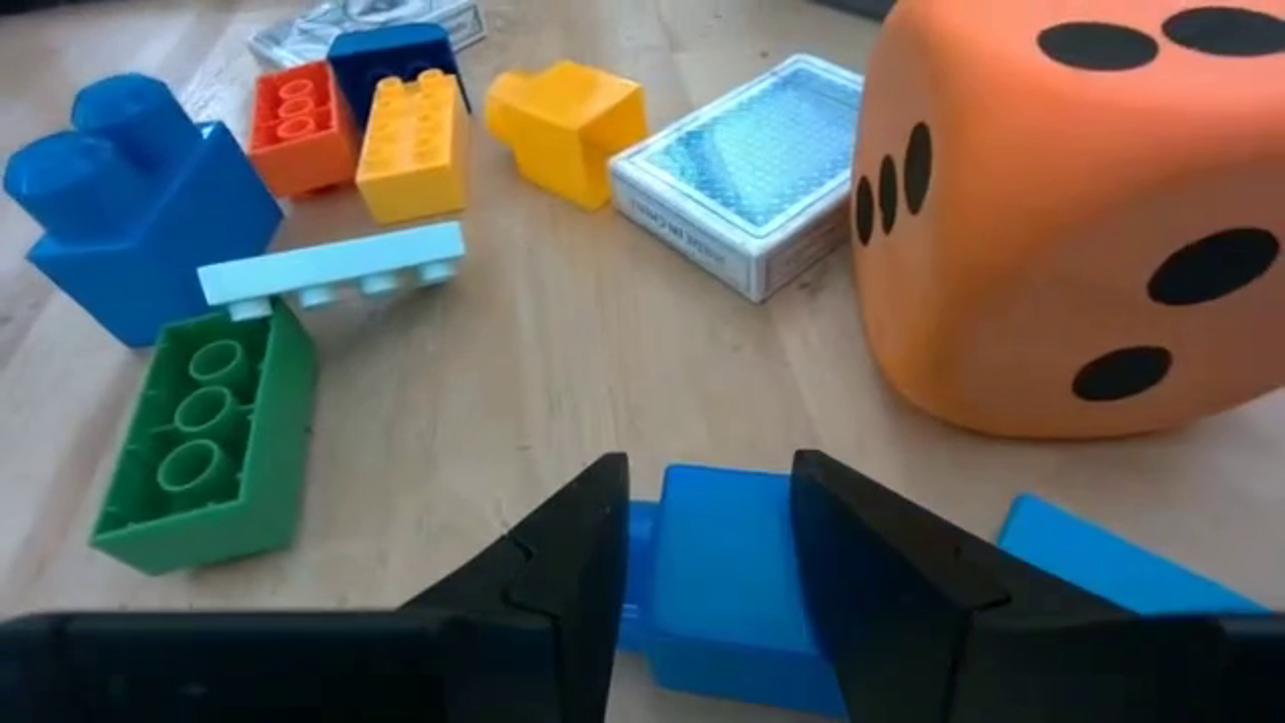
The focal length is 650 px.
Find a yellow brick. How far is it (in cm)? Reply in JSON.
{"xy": [565, 111], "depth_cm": 20.4}
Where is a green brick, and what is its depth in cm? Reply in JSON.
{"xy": [203, 501], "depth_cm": 14.1}
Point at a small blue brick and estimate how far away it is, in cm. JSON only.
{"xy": [1051, 539], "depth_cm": 10.7}
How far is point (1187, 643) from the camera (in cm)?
3.6
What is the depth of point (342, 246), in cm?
17.2
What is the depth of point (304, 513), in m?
0.157
